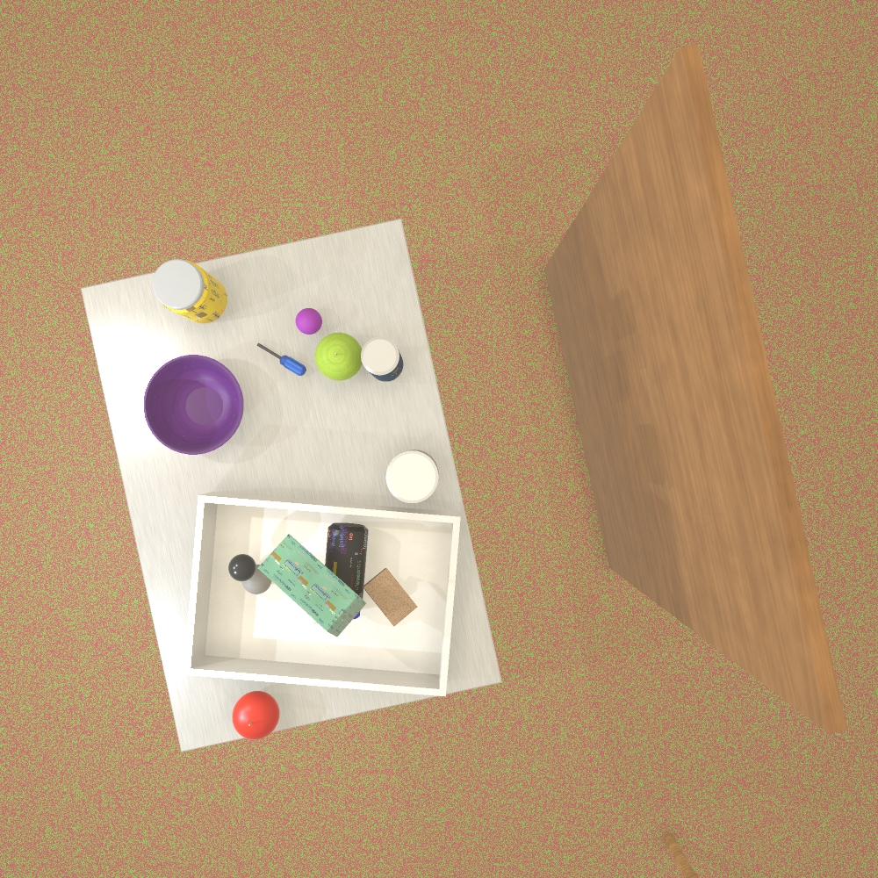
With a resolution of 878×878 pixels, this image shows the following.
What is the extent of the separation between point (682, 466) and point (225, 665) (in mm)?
734

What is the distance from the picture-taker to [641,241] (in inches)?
45.41

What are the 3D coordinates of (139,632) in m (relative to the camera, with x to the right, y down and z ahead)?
(-0.734, 0.474, 1.989)

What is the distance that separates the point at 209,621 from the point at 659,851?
1373mm

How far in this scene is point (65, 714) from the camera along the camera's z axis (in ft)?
6.524

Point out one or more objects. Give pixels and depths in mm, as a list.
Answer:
- screwdriver (288, 362): 1230 mm
- bowl (193, 404): 1242 mm

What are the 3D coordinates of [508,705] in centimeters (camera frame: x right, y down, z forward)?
(17.1, 65.3, 198.9)

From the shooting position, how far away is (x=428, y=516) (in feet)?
3.843

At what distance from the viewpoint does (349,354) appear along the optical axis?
3.888 ft

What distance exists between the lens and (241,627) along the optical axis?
124.3 centimetres

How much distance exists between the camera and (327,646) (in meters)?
1.243

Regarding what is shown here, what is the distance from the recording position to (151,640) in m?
1.989

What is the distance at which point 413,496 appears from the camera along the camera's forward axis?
1136mm

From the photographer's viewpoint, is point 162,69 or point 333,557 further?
point 162,69

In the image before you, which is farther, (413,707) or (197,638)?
(413,707)

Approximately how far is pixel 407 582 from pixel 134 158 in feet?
4.481

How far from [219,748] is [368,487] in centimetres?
109.6
